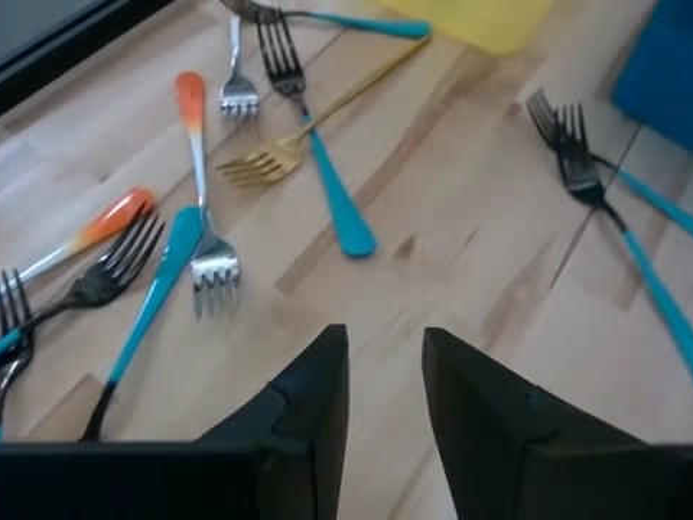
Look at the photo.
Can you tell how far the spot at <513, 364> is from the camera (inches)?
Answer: 10 inches
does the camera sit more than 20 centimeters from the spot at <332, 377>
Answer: no
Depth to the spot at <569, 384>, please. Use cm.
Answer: 25 centimeters
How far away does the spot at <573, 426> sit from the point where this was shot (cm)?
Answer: 6 centimeters
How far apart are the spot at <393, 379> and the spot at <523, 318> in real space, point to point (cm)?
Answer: 8 centimeters
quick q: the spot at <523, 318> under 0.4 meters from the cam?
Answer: yes
